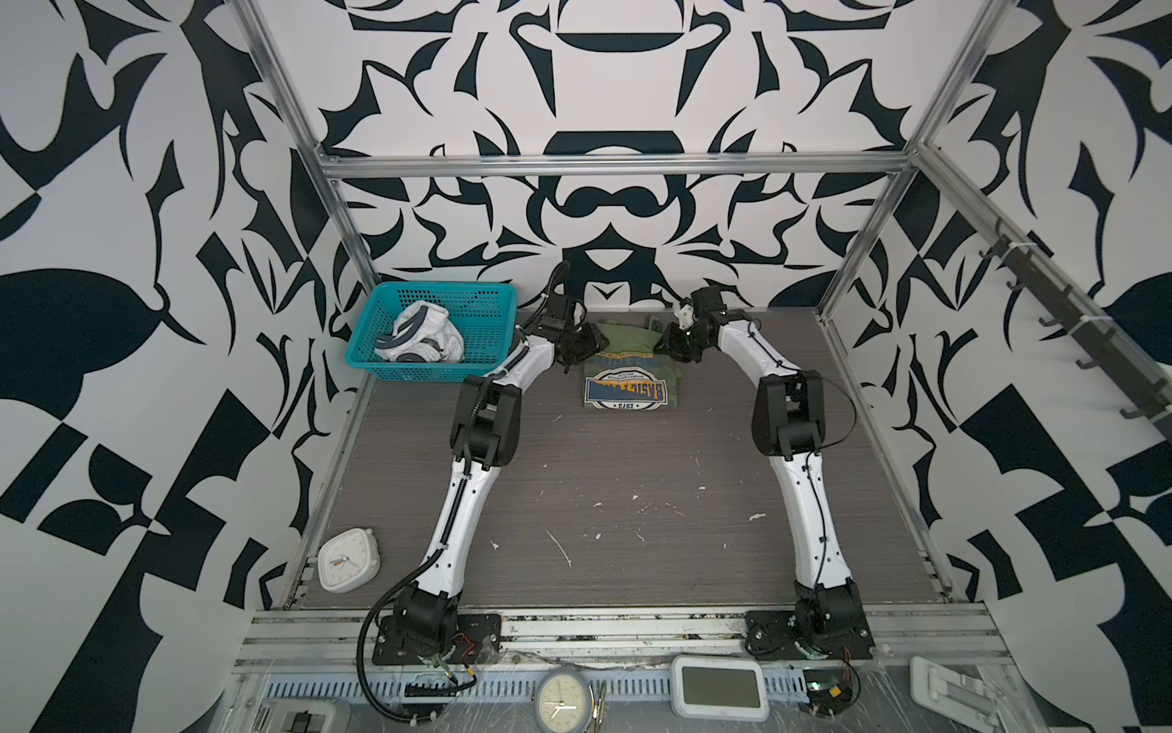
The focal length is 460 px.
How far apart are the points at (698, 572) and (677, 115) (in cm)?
85.2
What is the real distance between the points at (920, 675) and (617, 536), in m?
0.505
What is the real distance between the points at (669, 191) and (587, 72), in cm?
30.3
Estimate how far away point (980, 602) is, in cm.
79.3
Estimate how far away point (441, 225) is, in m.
1.088
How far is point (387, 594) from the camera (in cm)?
67.7
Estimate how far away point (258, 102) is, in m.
0.810
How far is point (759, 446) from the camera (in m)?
0.742
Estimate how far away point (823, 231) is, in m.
1.102
